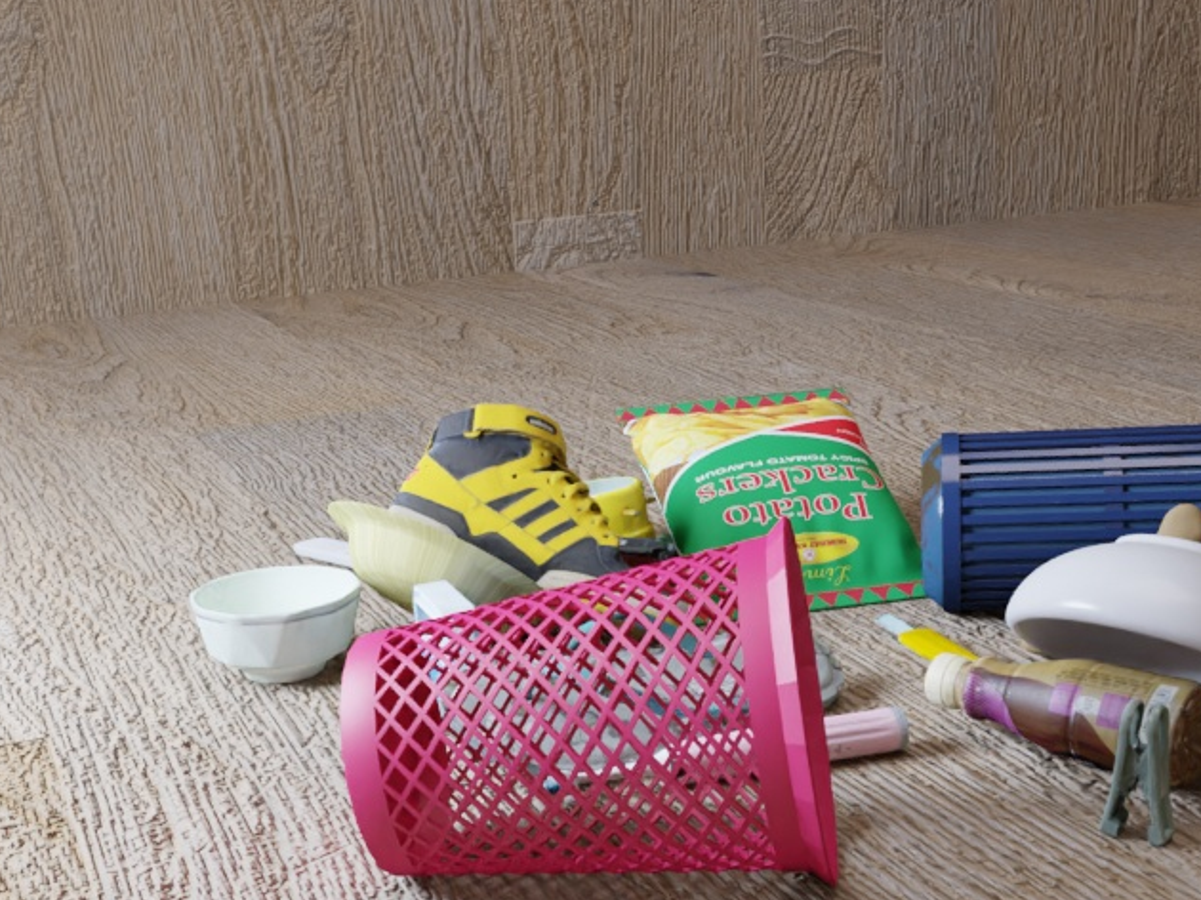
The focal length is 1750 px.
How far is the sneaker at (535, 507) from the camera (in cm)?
123.1
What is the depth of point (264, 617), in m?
1.181
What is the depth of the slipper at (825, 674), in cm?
104.8
